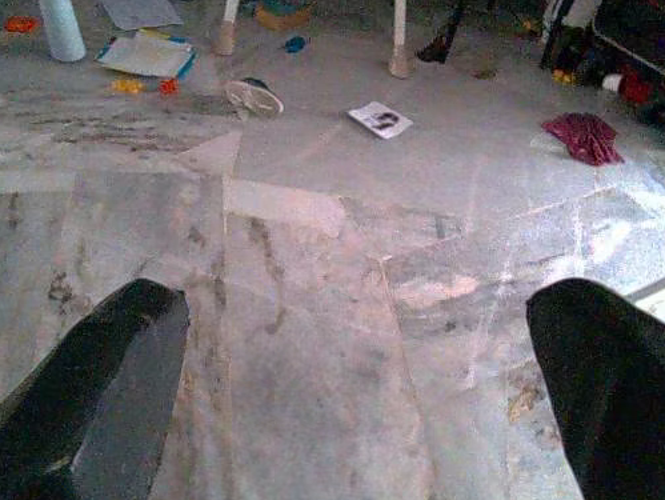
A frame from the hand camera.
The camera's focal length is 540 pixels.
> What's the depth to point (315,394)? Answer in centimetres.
~86.9 cm
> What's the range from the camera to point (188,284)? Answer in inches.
~37.7 in
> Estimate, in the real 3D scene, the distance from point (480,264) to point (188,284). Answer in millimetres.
~591 mm
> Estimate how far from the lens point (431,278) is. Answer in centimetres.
~107.5 cm
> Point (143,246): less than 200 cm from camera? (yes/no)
yes
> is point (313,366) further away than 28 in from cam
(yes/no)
yes
